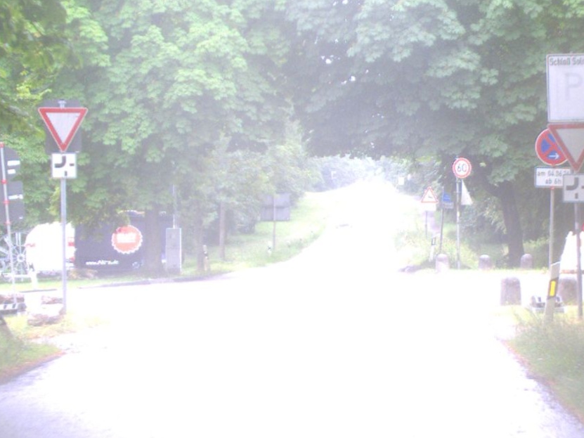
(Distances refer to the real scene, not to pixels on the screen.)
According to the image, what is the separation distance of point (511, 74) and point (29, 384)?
49.9 metres

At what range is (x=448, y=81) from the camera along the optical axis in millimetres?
74489

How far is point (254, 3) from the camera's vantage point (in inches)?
2966

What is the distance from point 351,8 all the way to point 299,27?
2387mm

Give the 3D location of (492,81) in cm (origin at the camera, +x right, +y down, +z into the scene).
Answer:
(606, -411, 7237)

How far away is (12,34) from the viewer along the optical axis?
28.2 metres

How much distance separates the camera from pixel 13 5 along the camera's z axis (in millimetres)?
29146

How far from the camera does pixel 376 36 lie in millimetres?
79371

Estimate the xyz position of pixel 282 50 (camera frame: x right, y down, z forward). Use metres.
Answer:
(-0.30, -5.24, 75.48)

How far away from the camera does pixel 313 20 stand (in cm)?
7468

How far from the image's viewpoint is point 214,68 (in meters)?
72.8

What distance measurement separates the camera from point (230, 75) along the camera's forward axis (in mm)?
72800

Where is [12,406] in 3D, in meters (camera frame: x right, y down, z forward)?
(-2.35, 1.56, 20.36)

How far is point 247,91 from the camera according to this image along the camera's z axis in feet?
239
